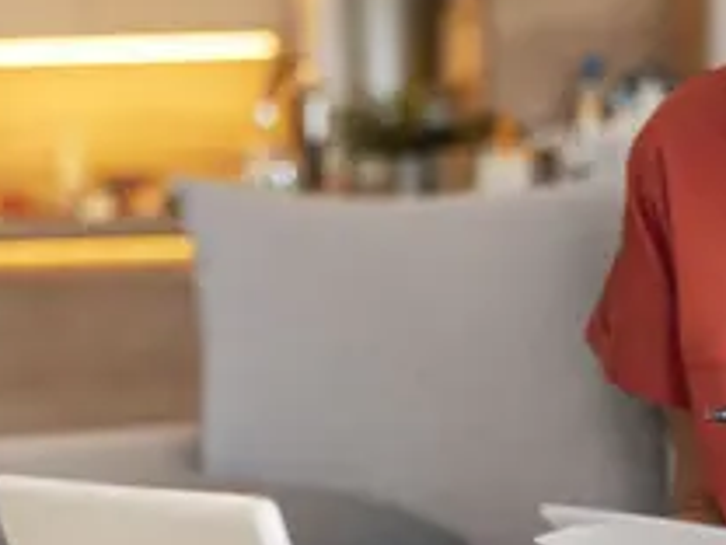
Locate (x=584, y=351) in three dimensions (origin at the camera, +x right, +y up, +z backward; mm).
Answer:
(238, -84, -2757)

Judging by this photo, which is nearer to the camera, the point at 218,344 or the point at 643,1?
the point at 218,344

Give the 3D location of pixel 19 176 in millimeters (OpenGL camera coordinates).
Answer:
(-1015, 284, -7580)

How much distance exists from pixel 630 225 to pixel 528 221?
2.65 feet

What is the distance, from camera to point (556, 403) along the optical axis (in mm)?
2756

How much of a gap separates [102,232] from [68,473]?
8.00 feet

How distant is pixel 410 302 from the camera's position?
112 inches

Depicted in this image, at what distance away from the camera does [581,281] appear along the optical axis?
2780mm

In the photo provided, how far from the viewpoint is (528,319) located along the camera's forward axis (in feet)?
9.16

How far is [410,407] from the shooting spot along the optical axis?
2814 millimetres

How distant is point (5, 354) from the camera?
5169 millimetres

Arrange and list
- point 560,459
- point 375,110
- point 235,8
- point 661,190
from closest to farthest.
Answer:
point 661,190 < point 560,459 < point 375,110 < point 235,8

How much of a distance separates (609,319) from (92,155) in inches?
222

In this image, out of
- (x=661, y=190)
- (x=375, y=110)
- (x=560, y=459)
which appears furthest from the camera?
(x=375, y=110)

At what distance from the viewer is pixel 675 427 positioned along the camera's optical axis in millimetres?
2033

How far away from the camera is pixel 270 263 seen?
292 centimetres

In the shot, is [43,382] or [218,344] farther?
[43,382]

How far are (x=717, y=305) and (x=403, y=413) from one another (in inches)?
37.9

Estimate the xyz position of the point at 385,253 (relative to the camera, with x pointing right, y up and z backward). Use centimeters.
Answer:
(3, 2, -288)

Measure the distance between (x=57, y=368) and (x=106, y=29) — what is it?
228cm

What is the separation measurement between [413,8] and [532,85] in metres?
1.74

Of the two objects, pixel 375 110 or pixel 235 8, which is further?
pixel 235 8

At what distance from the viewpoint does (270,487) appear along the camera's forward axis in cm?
277
